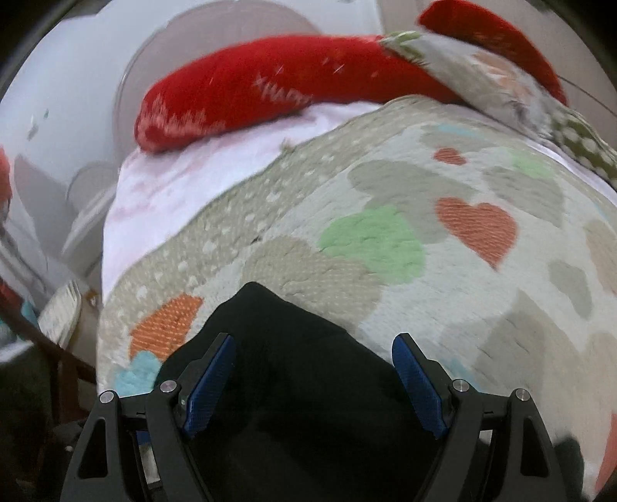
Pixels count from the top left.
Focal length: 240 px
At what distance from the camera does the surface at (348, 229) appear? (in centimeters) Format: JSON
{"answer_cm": 21.4}
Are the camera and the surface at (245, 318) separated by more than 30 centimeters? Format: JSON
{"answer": false}
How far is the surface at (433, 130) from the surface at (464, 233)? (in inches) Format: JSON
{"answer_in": 9.1}
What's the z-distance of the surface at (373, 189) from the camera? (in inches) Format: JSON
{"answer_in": 9.5}
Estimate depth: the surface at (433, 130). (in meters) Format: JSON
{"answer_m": 0.292}
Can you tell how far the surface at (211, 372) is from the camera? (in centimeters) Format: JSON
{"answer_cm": 8.3}
